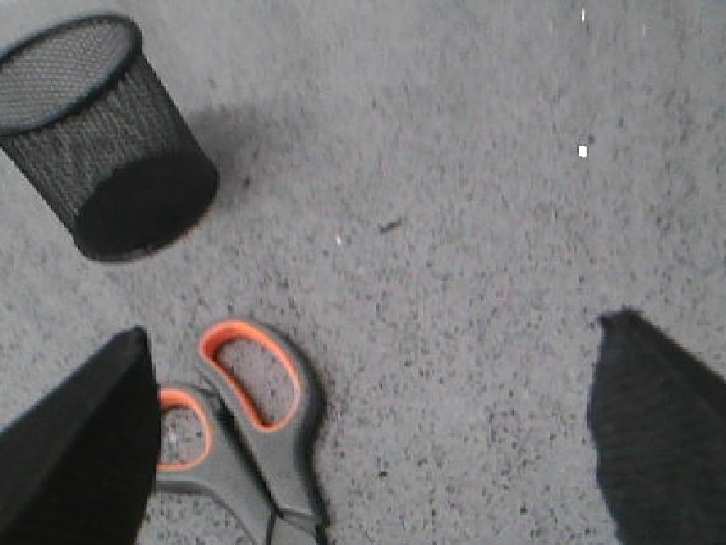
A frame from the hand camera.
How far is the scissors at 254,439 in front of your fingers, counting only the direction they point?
6.2 in
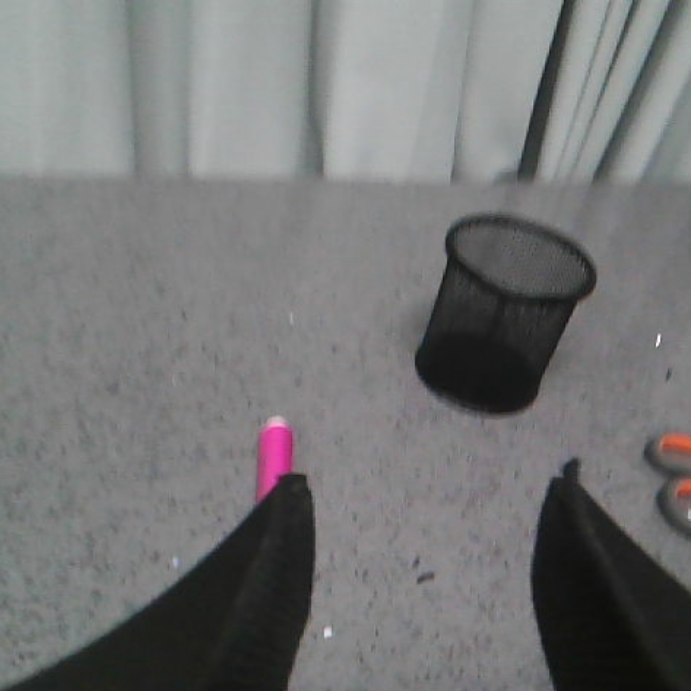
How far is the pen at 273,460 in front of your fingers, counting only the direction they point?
8.3 in
